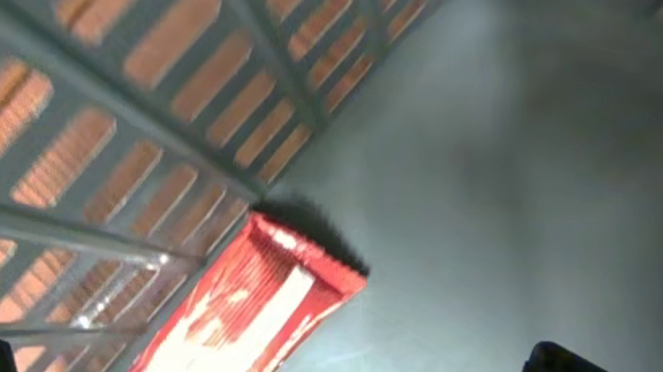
what sideways move puts the gripper in line with the red wrapper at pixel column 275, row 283? Use m. 0.003 m to the right
With 0.2 m more along my pointing direction, would I still be short of the red wrapper? Answer yes or no. no
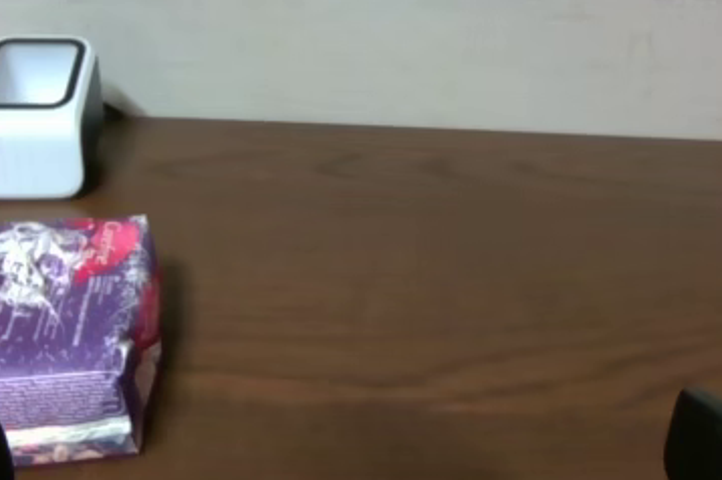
what sideways move puts the gripper in line with the purple box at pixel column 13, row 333? Use m. 0.129 m to the left
With 0.063 m more along my pointing direction, would I still be short of the purple box? Answer yes or no. yes
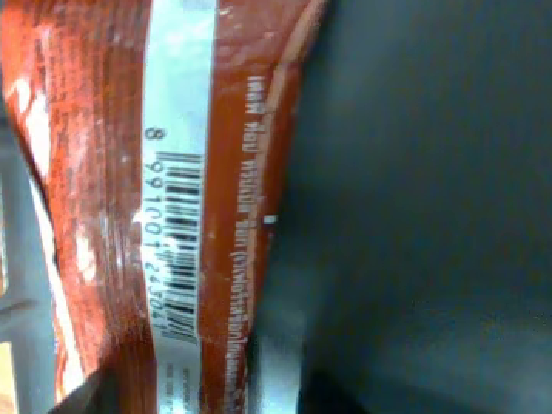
what sideways move puts the gripper in line with the orange packet? Use m. 0.007 m to the left
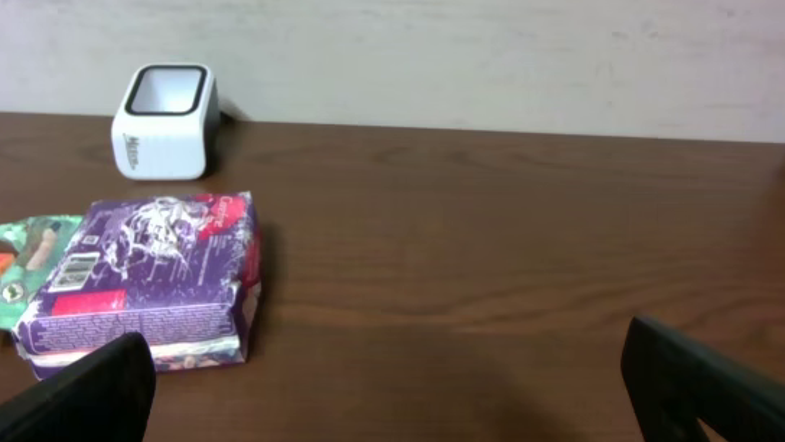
what sideways move puts the gripper in line with the purple box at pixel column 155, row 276? Use m. 0.129 m to the left
